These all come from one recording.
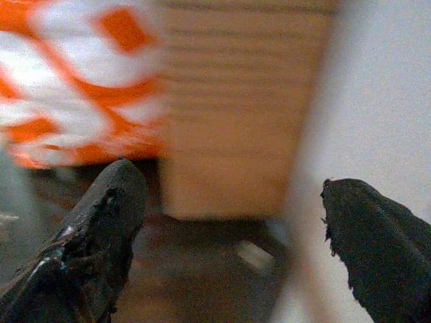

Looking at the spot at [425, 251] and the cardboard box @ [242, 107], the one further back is the cardboard box @ [242, 107].
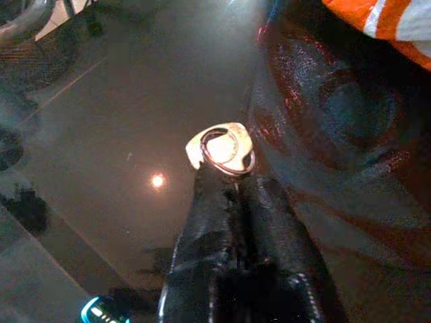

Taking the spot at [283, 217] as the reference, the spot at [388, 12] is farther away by 0.05m.
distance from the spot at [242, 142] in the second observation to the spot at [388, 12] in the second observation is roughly 0.10m
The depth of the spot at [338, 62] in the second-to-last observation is 0.24m.
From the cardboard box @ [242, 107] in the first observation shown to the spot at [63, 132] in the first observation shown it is 0.32m.
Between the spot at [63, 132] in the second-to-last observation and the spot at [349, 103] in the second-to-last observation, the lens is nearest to the spot at [349, 103] in the second-to-last observation.
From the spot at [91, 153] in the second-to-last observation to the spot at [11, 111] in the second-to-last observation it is 0.13m.
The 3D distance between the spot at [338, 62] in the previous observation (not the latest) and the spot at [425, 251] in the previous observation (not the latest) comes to 0.22m.
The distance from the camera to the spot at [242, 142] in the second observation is 0.10m.
